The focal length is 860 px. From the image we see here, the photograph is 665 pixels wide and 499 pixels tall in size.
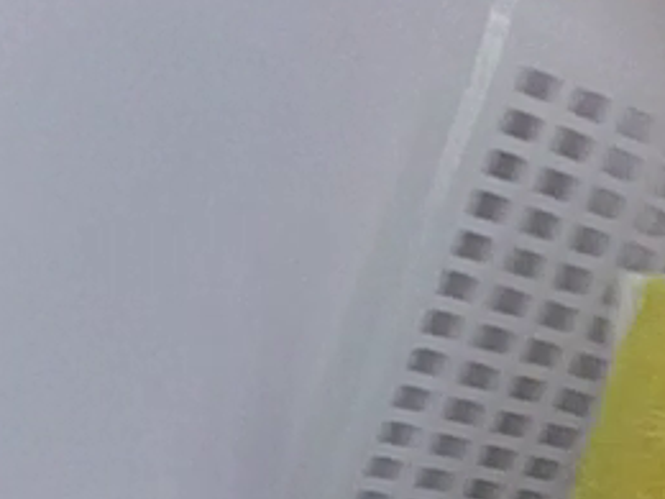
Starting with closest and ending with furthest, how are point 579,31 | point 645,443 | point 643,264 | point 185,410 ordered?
point 645,443 → point 579,31 → point 643,264 → point 185,410

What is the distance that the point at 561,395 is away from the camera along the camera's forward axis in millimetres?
217

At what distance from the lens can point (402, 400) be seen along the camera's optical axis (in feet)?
0.71

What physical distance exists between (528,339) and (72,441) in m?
0.12

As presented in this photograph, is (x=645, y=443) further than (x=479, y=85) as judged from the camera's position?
No

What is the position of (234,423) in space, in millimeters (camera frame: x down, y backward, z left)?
(48, -237, 28)

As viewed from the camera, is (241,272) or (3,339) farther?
(241,272)

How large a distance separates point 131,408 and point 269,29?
0.11 meters

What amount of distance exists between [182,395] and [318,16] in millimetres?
112

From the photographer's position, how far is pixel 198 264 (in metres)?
0.23

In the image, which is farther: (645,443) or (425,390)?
(425,390)

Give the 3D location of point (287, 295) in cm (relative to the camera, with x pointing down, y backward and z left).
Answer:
(1.3, -24.0, 1.2)

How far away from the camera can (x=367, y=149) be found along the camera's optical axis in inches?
9.68

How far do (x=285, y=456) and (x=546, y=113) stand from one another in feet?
0.39

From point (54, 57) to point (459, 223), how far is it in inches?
4.43

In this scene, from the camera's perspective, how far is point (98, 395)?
223 mm

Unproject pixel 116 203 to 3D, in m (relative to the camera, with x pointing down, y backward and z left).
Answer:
(-0.012, -0.223, 0.057)

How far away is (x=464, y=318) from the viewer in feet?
0.69

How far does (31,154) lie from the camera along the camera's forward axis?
214 millimetres

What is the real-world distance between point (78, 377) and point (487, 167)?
0.12 metres

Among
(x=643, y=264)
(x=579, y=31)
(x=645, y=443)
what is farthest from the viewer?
(x=643, y=264)

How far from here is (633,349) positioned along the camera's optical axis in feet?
0.58

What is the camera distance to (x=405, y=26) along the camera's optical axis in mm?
249
